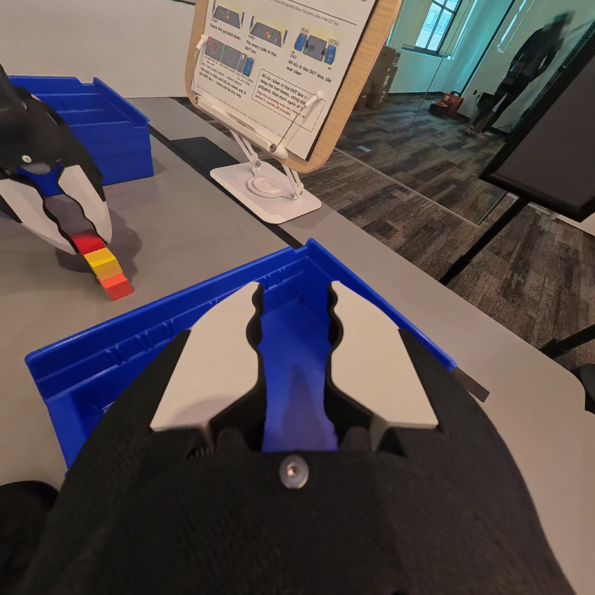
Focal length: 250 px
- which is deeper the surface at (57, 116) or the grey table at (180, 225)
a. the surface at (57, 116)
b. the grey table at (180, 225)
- b
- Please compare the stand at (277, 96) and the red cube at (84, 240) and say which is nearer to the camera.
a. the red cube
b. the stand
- a
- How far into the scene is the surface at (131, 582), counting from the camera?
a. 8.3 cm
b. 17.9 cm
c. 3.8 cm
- c
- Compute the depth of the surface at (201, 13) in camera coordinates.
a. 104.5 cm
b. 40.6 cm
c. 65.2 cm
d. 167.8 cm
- b
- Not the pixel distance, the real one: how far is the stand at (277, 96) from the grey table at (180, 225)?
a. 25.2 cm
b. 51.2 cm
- a
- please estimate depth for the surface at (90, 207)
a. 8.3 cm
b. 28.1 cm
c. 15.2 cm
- b
